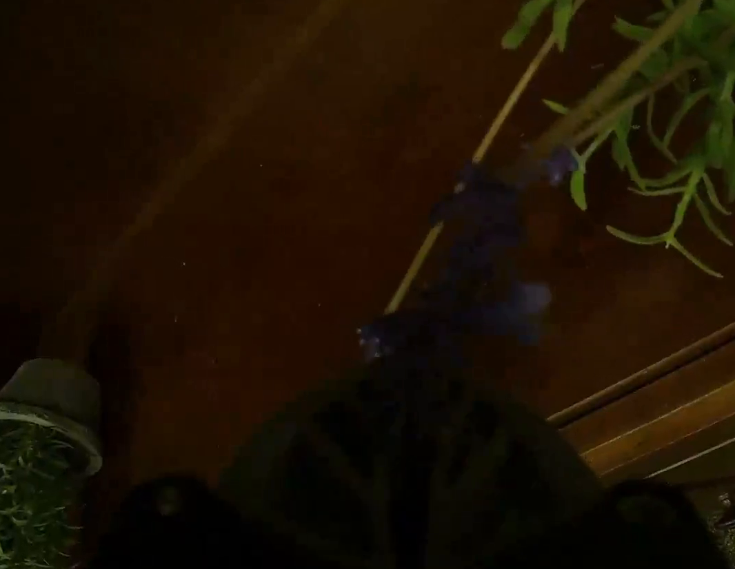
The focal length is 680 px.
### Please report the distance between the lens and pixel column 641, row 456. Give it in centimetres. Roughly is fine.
It's about 22 cm away.

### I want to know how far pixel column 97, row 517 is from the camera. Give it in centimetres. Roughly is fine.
51 cm.

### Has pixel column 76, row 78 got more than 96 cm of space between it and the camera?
no

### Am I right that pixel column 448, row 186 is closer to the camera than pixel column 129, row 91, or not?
yes

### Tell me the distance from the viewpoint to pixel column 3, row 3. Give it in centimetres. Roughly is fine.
Somewhere near 36 cm.

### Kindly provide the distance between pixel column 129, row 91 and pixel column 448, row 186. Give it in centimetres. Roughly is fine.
Around 25 cm, point to point.

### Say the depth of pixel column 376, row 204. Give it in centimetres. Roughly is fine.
Pixel column 376, row 204 sits about 32 cm away.

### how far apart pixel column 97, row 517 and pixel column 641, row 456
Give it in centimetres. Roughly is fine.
43 cm

